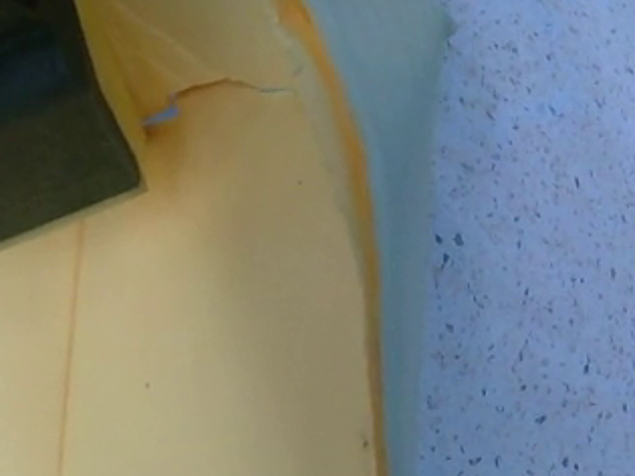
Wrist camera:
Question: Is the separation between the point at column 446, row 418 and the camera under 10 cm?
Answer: nope

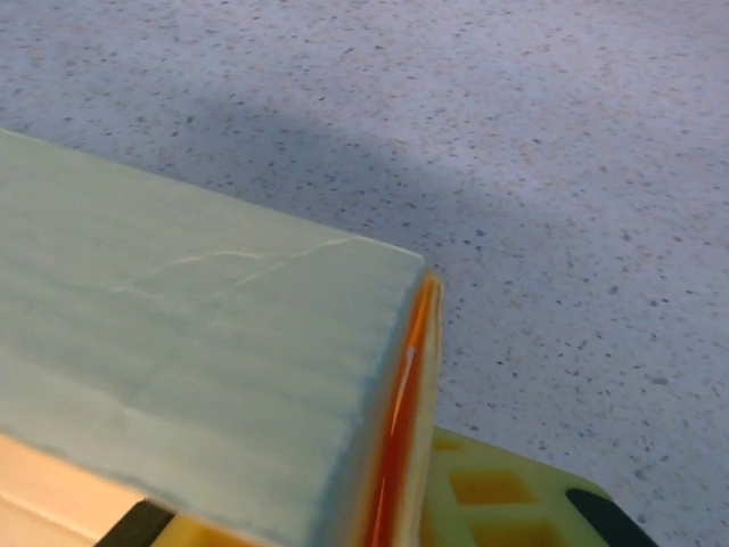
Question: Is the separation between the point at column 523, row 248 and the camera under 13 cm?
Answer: nope

